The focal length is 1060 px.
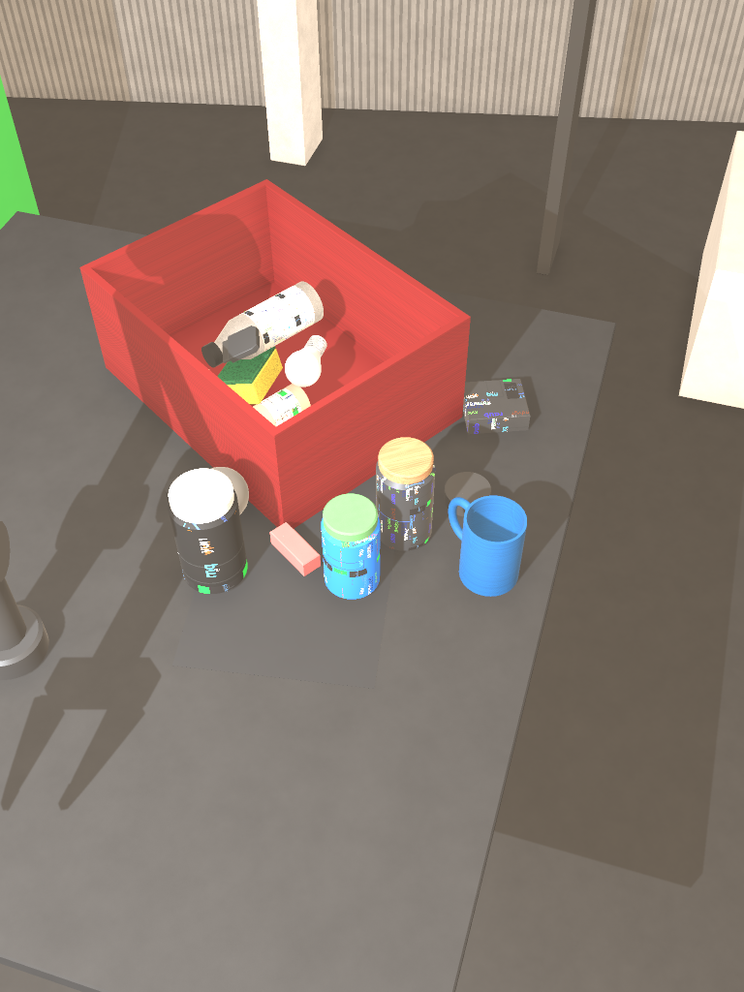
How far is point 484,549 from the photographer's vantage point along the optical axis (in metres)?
1.153

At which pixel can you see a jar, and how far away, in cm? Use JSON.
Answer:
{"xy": [405, 493], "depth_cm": 117.2}

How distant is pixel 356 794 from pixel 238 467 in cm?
42.5

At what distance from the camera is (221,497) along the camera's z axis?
1126mm

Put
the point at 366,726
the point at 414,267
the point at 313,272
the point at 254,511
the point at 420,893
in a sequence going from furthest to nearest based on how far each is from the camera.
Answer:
1. the point at 414,267
2. the point at 313,272
3. the point at 254,511
4. the point at 366,726
5. the point at 420,893

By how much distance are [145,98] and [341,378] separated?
8.135ft

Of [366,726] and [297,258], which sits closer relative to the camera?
[366,726]

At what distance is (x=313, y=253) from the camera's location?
1.461m

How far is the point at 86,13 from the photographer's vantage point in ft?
10.892

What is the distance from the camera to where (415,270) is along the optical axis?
2.924 m

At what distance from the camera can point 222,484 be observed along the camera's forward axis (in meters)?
1.138

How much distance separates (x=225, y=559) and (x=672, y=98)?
9.251 ft

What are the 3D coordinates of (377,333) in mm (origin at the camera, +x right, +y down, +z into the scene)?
(7, -221, 1441)

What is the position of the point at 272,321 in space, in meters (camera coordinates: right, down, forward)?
(-0.127, -0.223, 1.353)

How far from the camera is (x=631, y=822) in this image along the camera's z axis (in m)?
1.877

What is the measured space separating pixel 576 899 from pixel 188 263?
1.214 metres

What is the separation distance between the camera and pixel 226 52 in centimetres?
338.3

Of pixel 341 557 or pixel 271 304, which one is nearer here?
pixel 341 557
